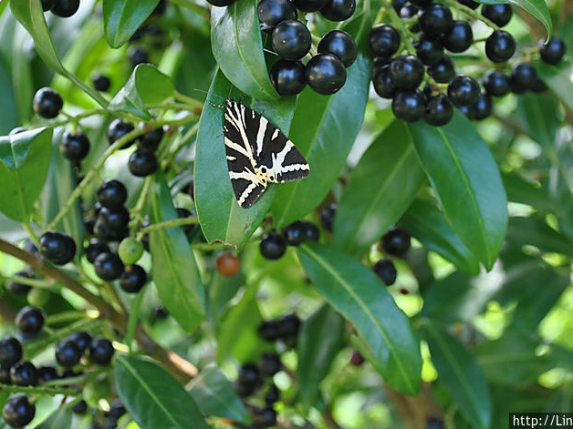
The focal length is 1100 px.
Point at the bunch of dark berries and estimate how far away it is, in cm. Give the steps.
Pixel: (440, 66)
Endpoints: (370, 51), (557, 62)
Size in the image = √((557 − 370)² + (62 − 51)²) = 187 px
True size ≈ 6.6 cm
Depth = focal length × true size / size in the image = 1100 × 6.6 / 187 = 38.8 cm
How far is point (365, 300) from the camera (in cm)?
41.7
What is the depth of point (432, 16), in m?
0.386
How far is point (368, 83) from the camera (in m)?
0.396
